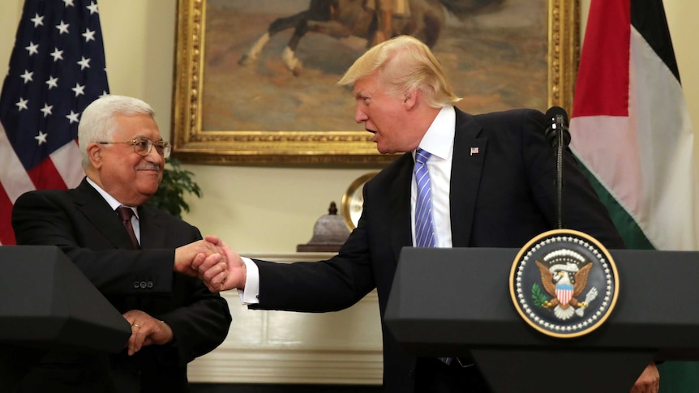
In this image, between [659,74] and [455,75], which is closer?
[659,74]

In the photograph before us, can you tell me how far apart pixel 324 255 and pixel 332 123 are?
103cm

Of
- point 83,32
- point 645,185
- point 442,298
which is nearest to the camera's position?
point 442,298

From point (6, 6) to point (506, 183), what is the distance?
4726 mm

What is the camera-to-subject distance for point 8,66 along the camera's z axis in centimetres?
557

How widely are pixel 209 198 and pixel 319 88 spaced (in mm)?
1095

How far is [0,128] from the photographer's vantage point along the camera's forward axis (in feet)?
16.9

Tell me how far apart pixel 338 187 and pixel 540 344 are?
4.28 meters

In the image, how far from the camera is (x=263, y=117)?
598cm

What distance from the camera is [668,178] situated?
4.46 m

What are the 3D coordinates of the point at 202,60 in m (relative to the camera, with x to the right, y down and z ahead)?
(-1.04, -0.97, 6.04)

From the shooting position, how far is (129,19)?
621 centimetres

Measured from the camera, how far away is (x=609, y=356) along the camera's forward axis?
1764 millimetres

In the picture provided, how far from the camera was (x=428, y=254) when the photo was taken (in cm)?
179

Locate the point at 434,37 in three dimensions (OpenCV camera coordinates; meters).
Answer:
(0.60, -1.12, 6.00)

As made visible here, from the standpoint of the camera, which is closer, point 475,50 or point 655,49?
point 655,49

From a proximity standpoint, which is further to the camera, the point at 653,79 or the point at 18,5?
the point at 18,5

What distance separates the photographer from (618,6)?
471 centimetres

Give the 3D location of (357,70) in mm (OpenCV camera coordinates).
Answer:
(28, -460, 3096)

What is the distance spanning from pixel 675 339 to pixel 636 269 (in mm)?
158

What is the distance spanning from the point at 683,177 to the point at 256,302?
2673 millimetres

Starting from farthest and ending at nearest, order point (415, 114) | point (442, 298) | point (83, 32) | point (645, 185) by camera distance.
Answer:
point (83, 32), point (645, 185), point (415, 114), point (442, 298)

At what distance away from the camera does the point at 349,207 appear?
5.74m
